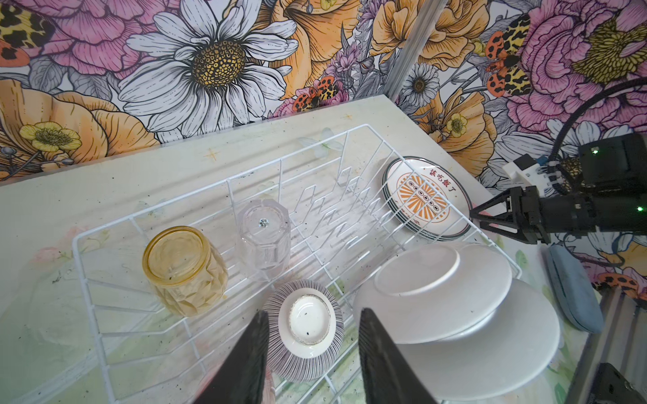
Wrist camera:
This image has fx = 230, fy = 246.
For alignment with the upturned yellow tumbler located at (182, 266), the direction of travel is left.
The distance from the fingertips to the ribbed bowl located at (304, 328) is 187 mm.
The camera sees the upturned yellow tumbler located at (182, 266) at a depth of 234 mm.
